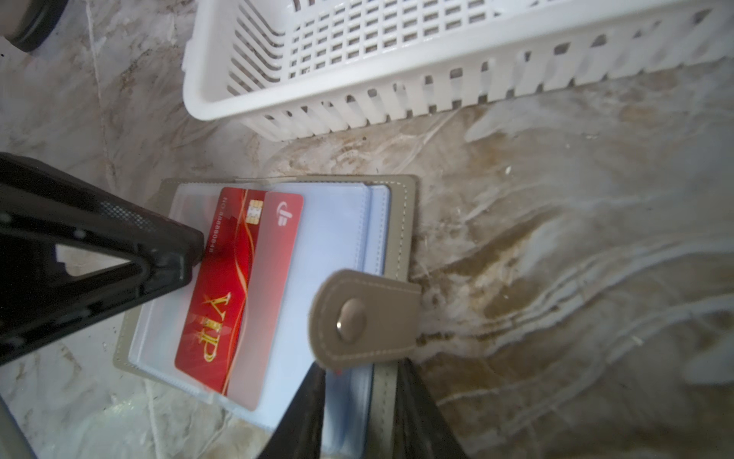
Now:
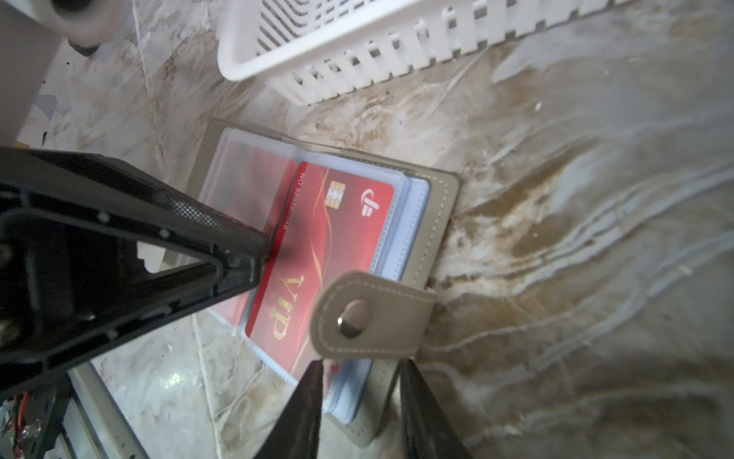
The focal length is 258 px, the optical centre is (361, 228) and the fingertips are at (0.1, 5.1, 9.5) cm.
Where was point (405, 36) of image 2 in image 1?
[384, 90]
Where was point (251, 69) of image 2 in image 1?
[220, 112]
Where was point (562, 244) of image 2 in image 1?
[530, 307]
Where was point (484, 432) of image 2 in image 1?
out of view
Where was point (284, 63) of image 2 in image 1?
[257, 109]
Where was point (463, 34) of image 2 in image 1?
[439, 92]
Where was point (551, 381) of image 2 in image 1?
[522, 447]
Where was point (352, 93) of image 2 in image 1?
[328, 134]
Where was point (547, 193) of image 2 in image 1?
[516, 256]
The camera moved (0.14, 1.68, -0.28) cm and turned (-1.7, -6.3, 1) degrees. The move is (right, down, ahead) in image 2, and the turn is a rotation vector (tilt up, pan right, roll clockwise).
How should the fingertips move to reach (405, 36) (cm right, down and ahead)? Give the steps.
In image 1: (384, 90)
Lens distortion: small
Without the rotation = (384, 90) rotated by (1.7, 6.3, -1) degrees = (411, 77)
Parallax in y = 77 − 36 = 41 px
Pixels from centre = 77 − 228 = -151 px
Depth = (focal length × move down − pixels from centre × move ahead) ÷ parallax = (258 × 1.68 − (-151) × (-0.28)) ÷ 41 = (433.44 − 42.28) ÷ 41 = 391.16 ÷ 41 = 9.5 cm
Right of the camera ≈ 1.6 cm
Down from the camera ≈ -6.6 cm
Offset = (right, down, depth) − fingertips = (1.6, -6.6, 9.5) − (0.1, 5.1, 9.5) = (1.5, -11.7, 0.0) cm
Would closing now pinch that exact spot? no
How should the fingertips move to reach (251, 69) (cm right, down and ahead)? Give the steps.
In image 1: (220, 112)
Lens distortion: small, but non-square pixels can throw off triangulation
Estimated depth ≈ 10.7 cm
Right of the camera ≈ -4.6 cm
Down from the camera ≈ -6.1 cm
Offset = (right, down, depth) − fingertips = (-4.6, -6.1, 10.7) − (0.1, 5.1, 9.5) = (-4.7, -11.2, 1.2) cm
Would closing now pinch that exact spot? no
